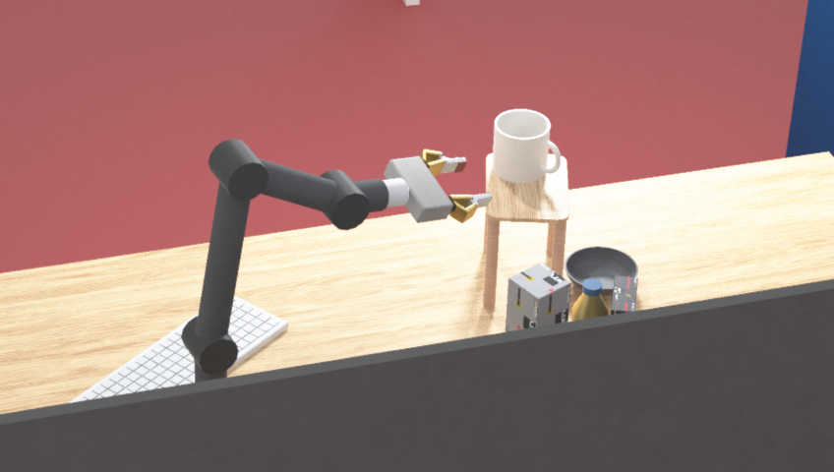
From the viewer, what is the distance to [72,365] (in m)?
3.49

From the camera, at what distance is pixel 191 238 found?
5.41 m

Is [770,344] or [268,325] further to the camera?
[268,325]

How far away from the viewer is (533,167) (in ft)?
11.77

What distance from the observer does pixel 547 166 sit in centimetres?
364.3

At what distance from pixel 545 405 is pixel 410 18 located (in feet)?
11.70

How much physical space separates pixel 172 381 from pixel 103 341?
17.1 cm

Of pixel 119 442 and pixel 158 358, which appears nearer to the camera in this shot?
pixel 119 442

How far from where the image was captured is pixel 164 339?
351.9cm

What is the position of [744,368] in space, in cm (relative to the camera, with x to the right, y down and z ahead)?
(44.0, 17.8, 294.9)

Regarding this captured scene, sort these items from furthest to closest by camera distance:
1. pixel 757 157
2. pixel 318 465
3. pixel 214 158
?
pixel 757 157 → pixel 214 158 → pixel 318 465

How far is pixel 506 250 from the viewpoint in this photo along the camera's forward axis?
377.5 cm

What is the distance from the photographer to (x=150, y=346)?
11.512 feet

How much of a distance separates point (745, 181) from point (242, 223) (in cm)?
118.4

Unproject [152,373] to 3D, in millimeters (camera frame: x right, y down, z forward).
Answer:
(-415, 216, 3449)

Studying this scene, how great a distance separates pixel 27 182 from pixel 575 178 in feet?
4.62

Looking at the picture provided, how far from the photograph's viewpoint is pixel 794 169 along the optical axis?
4.01 meters
